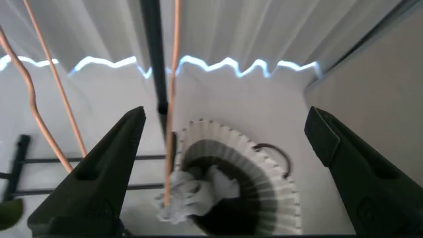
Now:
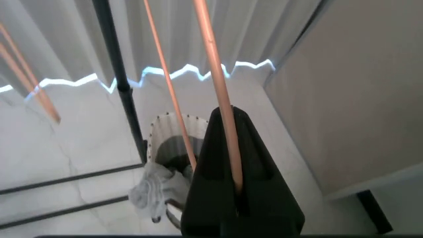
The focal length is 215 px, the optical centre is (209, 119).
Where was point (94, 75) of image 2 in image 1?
[133, 58]
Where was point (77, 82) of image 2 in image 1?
[116, 63]
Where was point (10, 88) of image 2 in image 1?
[56, 62]
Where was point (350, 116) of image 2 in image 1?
[400, 150]
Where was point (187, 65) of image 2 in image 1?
[227, 58]
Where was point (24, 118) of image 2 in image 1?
[65, 92]
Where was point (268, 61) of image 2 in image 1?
[313, 63]
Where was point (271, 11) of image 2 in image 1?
[331, 13]
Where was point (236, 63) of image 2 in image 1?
[280, 62]
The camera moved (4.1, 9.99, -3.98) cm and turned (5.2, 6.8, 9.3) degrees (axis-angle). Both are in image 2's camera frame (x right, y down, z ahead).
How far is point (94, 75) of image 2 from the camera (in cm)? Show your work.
Match in image 1: (133, 58)
Lens distortion: small
Without the rotation = (133, 58) rotated by (-5.2, -6.8, -9.3) degrees = (97, 91)
Disparity in y = 91 - 75 = 16 px
Pixels from centre = 91 - 119 = -28 px
Depth = (focal length * move down - pixels from centre * move ahead) / disparity = (215 * 9.99 - (-28) * (-3.98)) / 16 = (2147.85 - 111.44) / 16 = 2036.41 / 16 = 127.3 cm
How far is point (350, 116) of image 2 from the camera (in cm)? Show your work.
Match in image 1: (400, 150)
Lens distortion: too large to triangulate
Estimated depth ~ 98.1 cm
